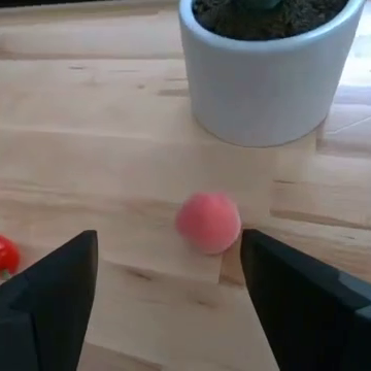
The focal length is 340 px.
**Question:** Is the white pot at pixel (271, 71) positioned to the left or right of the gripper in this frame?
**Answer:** right

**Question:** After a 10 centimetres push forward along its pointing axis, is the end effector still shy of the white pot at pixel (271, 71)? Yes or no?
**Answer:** no

